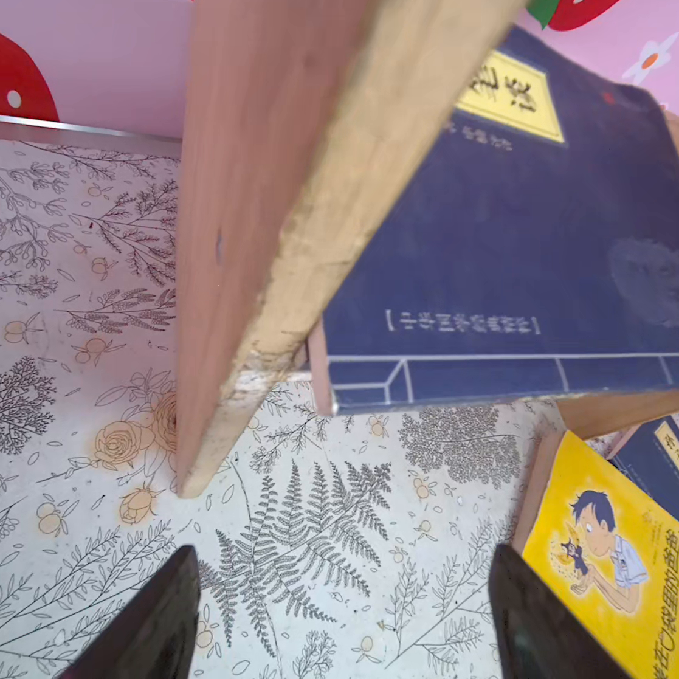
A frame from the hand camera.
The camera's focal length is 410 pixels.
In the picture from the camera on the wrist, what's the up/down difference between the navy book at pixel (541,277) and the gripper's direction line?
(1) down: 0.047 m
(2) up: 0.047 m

2

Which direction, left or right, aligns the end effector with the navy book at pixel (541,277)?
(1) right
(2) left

1

